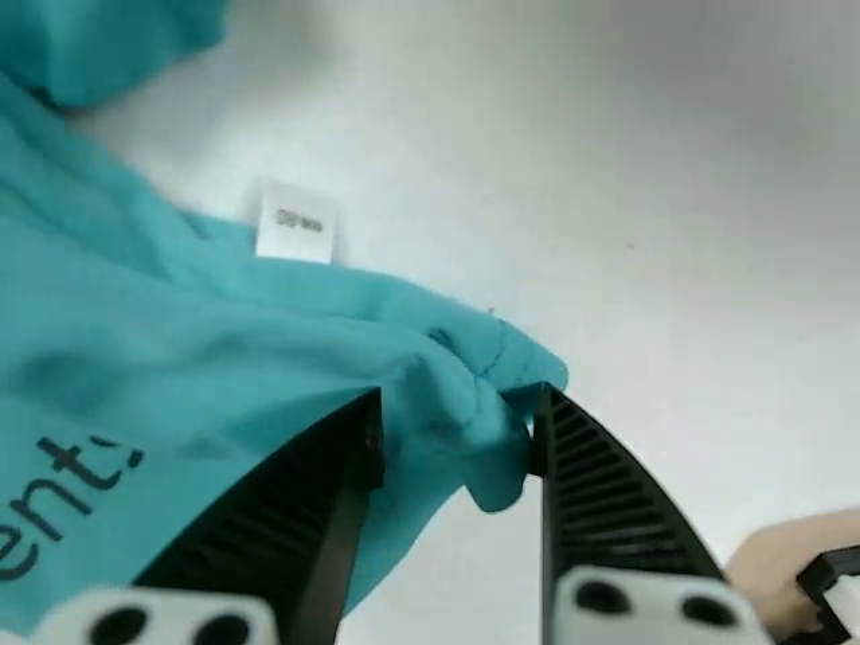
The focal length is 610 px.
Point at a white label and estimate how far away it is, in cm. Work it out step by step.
Location: (297, 233)
Edges: (259, 217), (336, 226)
Size in pixels = sqrt((336 - 259)^2 + (226 - 217)^2) = 78 px
True size: about 1.6 cm
Depth = focal length * true size / size in pixels = 610 * 1.6 / 78 = 12.5 cm
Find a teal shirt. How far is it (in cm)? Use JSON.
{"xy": [202, 350], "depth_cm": 12.9}
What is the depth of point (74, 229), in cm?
12.0
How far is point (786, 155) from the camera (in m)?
0.136
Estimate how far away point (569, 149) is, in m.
0.131
